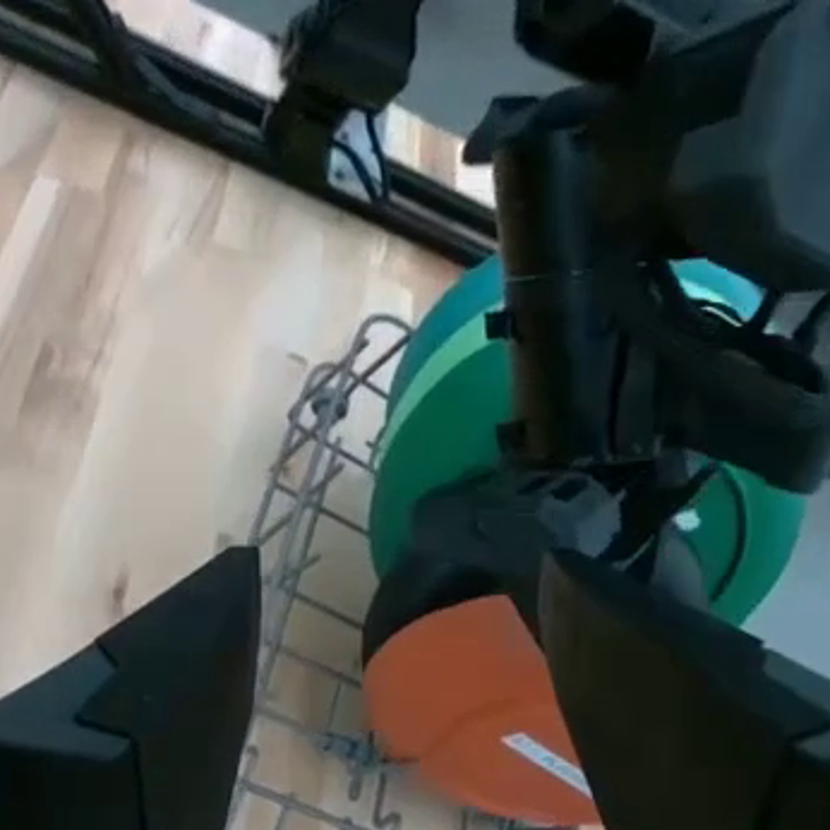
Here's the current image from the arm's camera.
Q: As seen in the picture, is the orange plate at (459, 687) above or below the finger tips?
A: Below.
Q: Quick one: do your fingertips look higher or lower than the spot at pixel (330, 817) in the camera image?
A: Higher.
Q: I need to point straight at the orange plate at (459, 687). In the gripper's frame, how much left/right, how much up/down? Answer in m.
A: Right 0.048 metres, then down 0.175 metres.
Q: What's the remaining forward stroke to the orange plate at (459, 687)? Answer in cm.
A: Approx. 19.3 centimetres.
